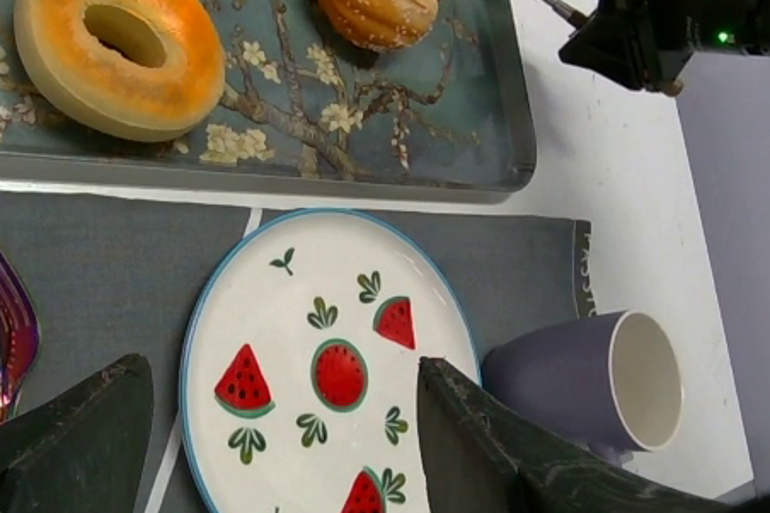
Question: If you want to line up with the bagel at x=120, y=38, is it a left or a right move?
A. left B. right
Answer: A.

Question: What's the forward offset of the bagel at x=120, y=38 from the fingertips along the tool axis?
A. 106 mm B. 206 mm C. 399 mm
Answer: B.

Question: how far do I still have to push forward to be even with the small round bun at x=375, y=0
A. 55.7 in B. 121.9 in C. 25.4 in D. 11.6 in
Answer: D.

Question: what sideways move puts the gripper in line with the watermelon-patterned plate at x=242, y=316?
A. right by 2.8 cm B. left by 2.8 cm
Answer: B.

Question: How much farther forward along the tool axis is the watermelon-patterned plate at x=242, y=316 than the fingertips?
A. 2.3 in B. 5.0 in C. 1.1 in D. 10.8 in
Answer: B.

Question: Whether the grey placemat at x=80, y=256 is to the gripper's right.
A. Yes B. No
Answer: B.

